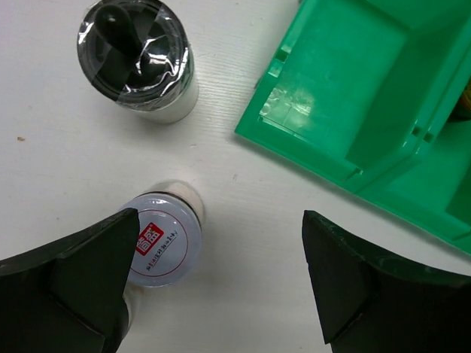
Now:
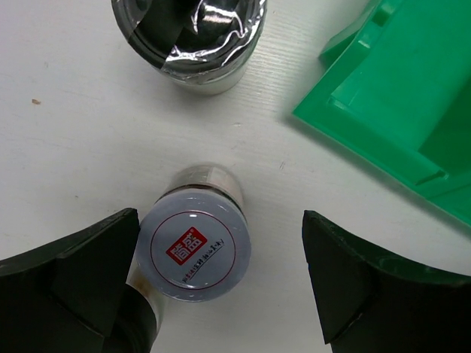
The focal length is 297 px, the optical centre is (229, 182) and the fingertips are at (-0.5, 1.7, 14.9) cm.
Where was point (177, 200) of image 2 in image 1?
[138, 202]
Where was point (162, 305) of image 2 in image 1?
[135, 300]
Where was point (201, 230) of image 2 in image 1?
[158, 225]
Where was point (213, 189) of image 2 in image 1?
[170, 194]
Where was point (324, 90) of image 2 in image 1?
[253, 111]
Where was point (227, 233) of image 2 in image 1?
[180, 226]
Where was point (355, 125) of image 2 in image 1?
[283, 137]
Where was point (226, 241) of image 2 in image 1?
[179, 232]
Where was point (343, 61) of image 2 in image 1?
[261, 88]
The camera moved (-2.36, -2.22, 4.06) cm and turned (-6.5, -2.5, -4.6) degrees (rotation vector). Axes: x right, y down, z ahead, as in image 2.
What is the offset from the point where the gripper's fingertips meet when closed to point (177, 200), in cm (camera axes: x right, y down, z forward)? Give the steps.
In image 1: (138, 202)
Lens distortion: small
Without the rotation = (138, 202) rotated by (6.5, 2.5, 4.6) degrees = (152, 161)
Parallax in y = 161 - 200 = -39 px
Pixels from centre = 161 - 182 = -21 px
Depth = (focal length * move down - pixels from centre * move ahead) / parallax = (297 * (-2.22) - (-21) * 4.06) / (-39) = (-659.34 - (-85.26)) / (-39) = -574.08 / (-39) = 14.7 cm
Right of the camera = (x - centre x) * depth / focal length = (177 - 229) * 14.7 / 297 = -2.6 cm
Down from the camera = (y - centre y) * depth / focal length = (200 - 182) * 14.7 / 297 = 0.9 cm
From the fingertips = (right, down, depth) - fingertips = (-2.6, 0.9, 14.7) - (-0.5, 1.7, 14.9) = (-2.1, -0.8, -0.2) cm
Between the fingers? maybe
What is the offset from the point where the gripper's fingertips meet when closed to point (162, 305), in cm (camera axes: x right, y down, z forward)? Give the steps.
In image 1: (135, 300)
Lens distortion: small
Without the rotation = (135, 300) rotated by (6.5, 2.5, 4.6) degrees = (145, 254)
Parallax in y = 254 - 305 = -51 px
Pixels from centre = 254 - 182 = 72 px
Depth = (focal length * move down - pixels from centre * move ahead) / parallax = (297 * (-2.22) - 72 * 4.06) / (-51) = (-659.34 - 292.32) / (-51) = -951.66 / (-51) = 18.7 cm
Right of the camera = (x - centre x) * depth / focal length = (162 - 229) * 18.7 / 297 = -4.2 cm
Down from the camera = (y - centre y) * depth / focal length = (305 - 182) * 18.7 / 297 = 7.7 cm
From the fingertips = (right, down, depth) - fingertips = (-4.2, 7.7, 18.7) - (-0.5, 1.7, 14.9) = (-3.7, 6.0, 3.8) cm
Between the fingers? no
